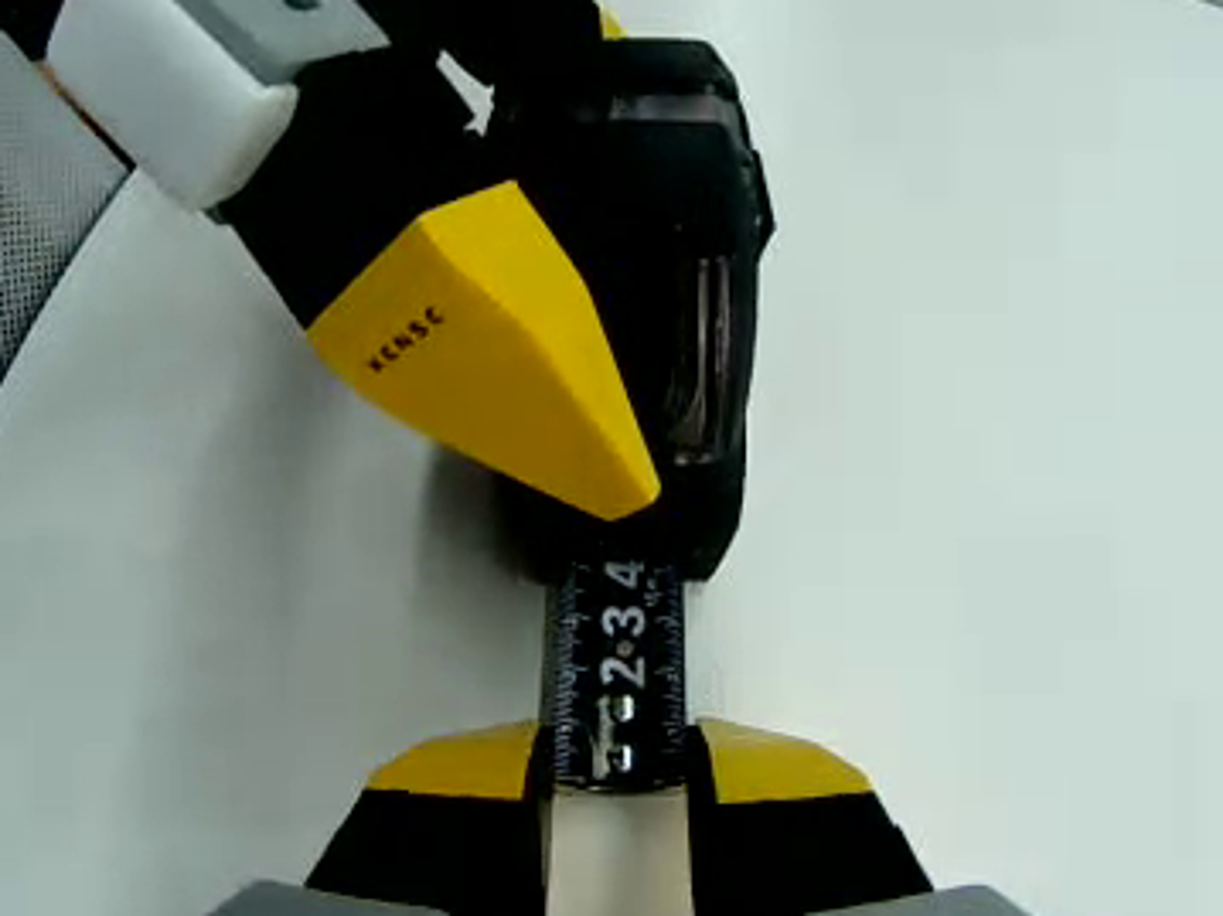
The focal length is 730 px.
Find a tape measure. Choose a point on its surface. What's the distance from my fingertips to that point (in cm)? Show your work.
Where the fingertips would meet: pixel (619, 716), depth ~ 12.5 cm
Tape measure: pixel (614, 658), depth ~ 11.6 cm
Ahead = object depth - fingertip depth = 11.6 - 12.5 = -0.9 cm
Right of the fingertips ~ -0.1 cm
Down from the fingertips ~ -1.6 cm
Straight-line distance = sqrt(ahead**2 + right**2 + down**2) = sqrt((-0.9)**2 + (-0.1)**2 + (-1.6)**2) = 1.8 cm
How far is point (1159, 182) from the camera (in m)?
0.224
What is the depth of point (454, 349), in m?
0.082
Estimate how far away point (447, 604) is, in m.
0.144
